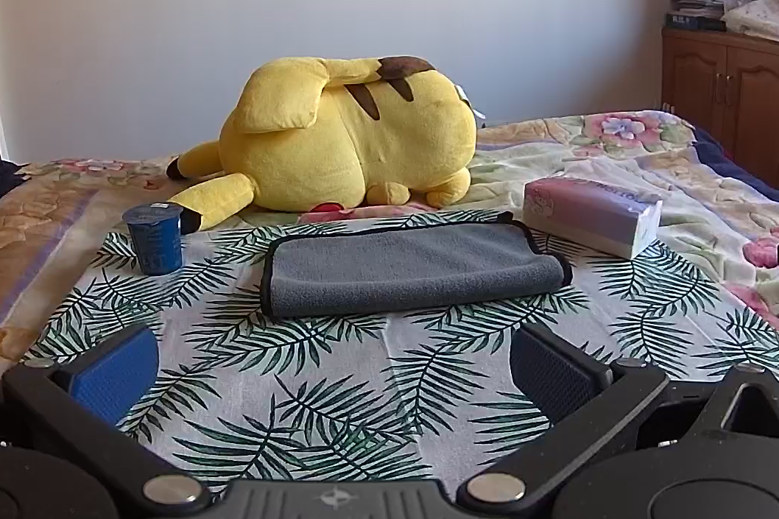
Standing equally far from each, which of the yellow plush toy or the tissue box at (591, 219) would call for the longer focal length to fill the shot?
The tissue box.
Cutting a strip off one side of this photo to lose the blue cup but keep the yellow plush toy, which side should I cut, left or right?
Left.
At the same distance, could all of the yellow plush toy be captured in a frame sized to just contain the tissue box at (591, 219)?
No.
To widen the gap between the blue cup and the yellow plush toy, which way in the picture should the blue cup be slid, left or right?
Left.
